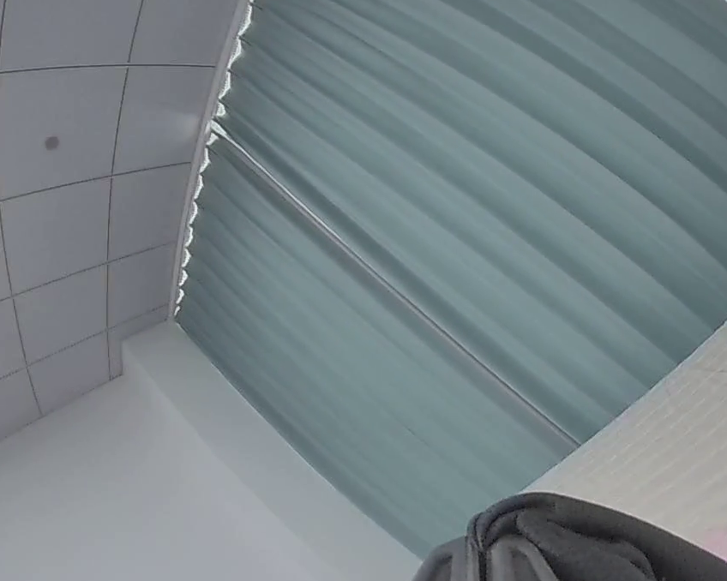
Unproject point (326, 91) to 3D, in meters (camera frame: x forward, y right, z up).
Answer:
(1.995, -0.196, 0.913)

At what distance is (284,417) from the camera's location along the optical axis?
3.067 metres

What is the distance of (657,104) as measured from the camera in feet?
3.956

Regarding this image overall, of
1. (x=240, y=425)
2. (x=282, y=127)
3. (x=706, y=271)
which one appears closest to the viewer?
(x=706, y=271)

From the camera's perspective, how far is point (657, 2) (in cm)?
110.0

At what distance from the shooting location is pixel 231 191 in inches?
102.59

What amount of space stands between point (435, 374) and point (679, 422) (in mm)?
1336

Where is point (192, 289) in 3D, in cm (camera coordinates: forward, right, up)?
(321.2, -123.8, 1.5)

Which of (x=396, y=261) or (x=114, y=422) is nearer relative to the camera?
(x=396, y=261)

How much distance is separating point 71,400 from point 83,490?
2.325 feet

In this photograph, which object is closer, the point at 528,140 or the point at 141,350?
the point at 528,140

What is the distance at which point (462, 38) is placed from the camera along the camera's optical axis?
154.5 cm

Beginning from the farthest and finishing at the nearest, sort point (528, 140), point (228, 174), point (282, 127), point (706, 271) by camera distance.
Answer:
point (228, 174) → point (282, 127) → point (528, 140) → point (706, 271)

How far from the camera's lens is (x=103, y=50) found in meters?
1.771

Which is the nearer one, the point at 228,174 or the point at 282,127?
the point at 282,127

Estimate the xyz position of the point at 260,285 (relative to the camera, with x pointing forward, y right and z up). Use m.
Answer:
(2.715, -0.624, 0.030)

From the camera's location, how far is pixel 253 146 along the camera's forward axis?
7.845 feet

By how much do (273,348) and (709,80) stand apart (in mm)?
2655

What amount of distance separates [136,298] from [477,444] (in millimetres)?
2467

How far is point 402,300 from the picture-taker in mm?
2091

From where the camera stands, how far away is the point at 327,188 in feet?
7.104

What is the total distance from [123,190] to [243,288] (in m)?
0.912

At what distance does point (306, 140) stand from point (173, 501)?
2466 millimetres
